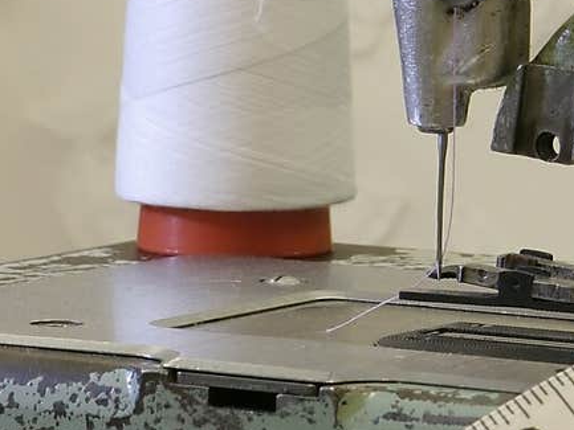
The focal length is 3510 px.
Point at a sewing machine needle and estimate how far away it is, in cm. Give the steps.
Pixel: (440, 200)
Edges: (438, 275), (443, 130)
Size in the image = √((443 - 438)² + (275 - 130)²) = 145 px
Physical size ≈ 2.7 cm
Depth = focal length · physical size / size in the image = 3510 · 2.7 / 145 = 65.4 cm
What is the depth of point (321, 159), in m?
0.732
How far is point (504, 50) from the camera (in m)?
0.632
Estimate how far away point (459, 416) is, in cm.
57.7
